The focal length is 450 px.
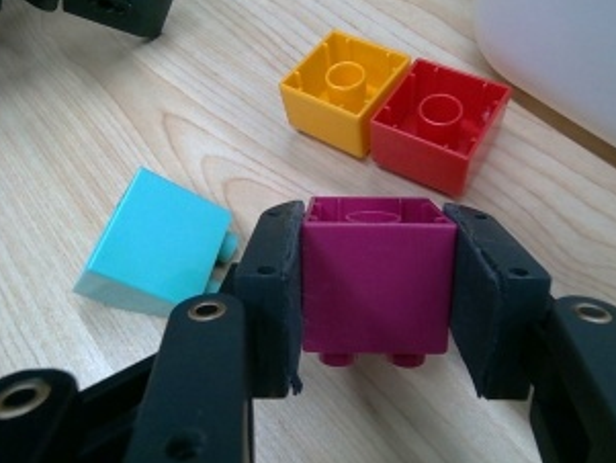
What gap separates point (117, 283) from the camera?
113mm

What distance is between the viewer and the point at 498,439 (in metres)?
0.10

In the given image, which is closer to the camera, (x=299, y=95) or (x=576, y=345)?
(x=576, y=345)

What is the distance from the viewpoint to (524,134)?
0.14 metres

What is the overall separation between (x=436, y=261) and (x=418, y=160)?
2.06 inches

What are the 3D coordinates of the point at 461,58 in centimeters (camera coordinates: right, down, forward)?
(6.0, -6.7, 16.8)

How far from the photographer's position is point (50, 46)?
215 mm

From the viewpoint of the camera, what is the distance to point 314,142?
159 millimetres

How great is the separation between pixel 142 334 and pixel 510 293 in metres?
0.10

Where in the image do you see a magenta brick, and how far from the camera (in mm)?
(373, 279), 87 mm

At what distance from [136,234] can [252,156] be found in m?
0.06

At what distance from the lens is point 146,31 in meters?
0.20

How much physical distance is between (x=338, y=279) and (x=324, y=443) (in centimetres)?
4.8

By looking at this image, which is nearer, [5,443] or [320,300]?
[5,443]

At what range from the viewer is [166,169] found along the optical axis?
164 millimetres

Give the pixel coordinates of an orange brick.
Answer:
(344, 89)

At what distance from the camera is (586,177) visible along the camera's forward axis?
13.3 centimetres

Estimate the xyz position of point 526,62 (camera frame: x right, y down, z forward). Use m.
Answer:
(0.069, -0.053, 0.134)

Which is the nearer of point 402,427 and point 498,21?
point 402,427

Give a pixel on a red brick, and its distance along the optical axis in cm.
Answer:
(438, 121), 13.6 cm

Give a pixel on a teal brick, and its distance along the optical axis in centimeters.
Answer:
(160, 242), 11.8 centimeters
